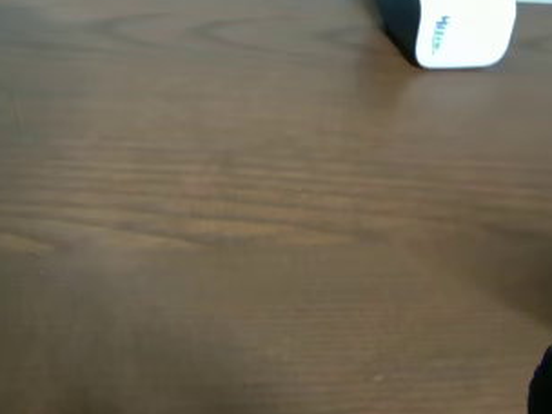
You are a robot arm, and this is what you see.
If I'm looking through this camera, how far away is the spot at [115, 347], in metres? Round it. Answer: 0.26 metres
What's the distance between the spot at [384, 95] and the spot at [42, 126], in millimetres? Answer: 249 millimetres
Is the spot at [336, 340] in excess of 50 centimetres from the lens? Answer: No
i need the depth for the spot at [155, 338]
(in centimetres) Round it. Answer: 27 centimetres
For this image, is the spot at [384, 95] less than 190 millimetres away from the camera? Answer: No
